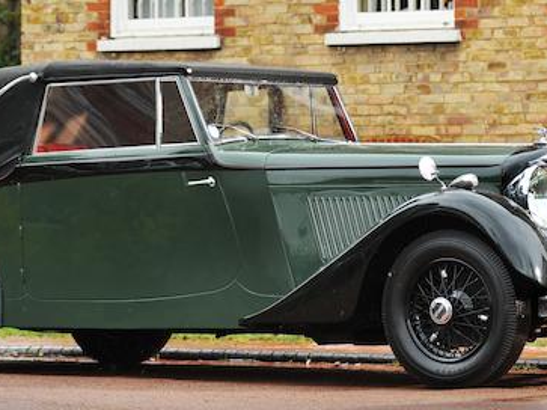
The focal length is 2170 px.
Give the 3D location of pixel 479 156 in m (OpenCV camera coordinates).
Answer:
(1.00, -0.24, 10.52)

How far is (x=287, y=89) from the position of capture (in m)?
12.0

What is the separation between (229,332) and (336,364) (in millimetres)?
2029

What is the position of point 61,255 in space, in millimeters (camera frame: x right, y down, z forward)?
(-1130, 269, 11570)

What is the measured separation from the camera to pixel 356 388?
10516mm

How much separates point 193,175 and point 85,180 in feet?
2.25

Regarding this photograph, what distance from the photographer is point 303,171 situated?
425 inches

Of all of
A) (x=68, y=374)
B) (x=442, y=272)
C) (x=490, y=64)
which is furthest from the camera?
(x=490, y=64)

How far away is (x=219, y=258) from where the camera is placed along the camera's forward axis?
11.0 m

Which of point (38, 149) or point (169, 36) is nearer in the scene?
point (38, 149)

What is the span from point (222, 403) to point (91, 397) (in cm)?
71

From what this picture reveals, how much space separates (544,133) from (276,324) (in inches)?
64.4

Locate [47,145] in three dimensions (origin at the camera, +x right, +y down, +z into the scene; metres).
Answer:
(-1.22, -0.32, 11.77)

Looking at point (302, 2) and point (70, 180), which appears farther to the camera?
point (302, 2)

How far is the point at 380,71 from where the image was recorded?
56.1 feet

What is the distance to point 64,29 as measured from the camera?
18156 mm

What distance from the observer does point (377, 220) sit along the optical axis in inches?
419

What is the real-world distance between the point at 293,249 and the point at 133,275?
38.7 inches

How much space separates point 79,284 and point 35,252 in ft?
1.10

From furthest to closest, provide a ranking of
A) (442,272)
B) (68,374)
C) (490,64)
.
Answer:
(490,64), (68,374), (442,272)

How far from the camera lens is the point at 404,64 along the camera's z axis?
669 inches

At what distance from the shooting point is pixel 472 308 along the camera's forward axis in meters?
9.97
